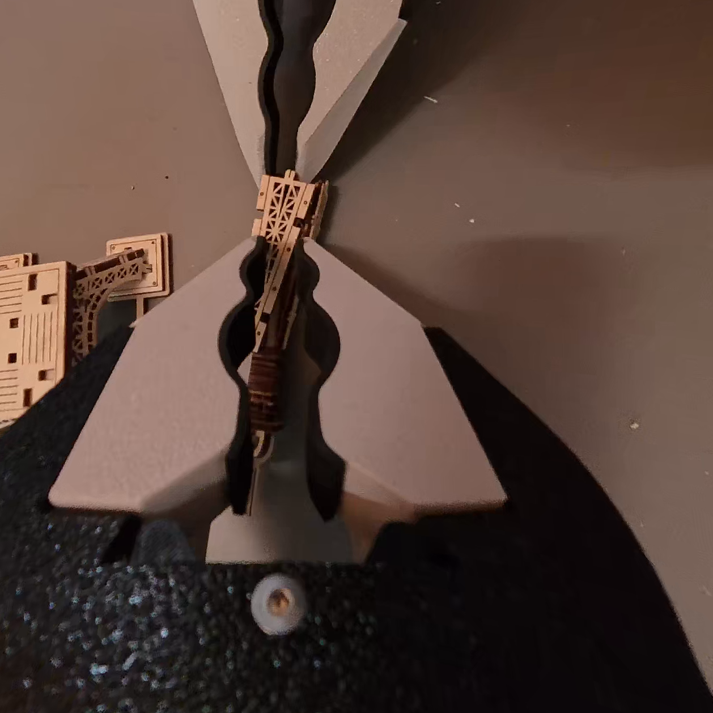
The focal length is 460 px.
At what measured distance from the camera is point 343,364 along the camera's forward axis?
0.089 meters

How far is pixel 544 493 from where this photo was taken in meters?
0.074

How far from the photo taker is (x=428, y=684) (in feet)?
0.169

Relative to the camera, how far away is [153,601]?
0.169 ft

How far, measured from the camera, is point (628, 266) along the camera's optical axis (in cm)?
16.4

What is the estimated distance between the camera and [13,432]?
0.222 feet

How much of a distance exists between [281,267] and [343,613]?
0.370 ft

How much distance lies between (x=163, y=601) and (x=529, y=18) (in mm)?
213

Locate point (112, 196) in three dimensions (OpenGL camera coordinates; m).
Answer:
(-0.101, 0.067, -0.167)

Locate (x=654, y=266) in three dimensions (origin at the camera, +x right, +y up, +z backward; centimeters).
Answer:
(9.4, 3.2, -16.3)

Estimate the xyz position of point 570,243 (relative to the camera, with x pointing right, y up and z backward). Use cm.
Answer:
(7.0, 4.1, -16.4)

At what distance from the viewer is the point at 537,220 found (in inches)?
6.49

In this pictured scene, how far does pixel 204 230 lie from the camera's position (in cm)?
16.6

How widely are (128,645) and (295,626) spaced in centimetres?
1.8

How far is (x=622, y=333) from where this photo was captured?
0.533 ft
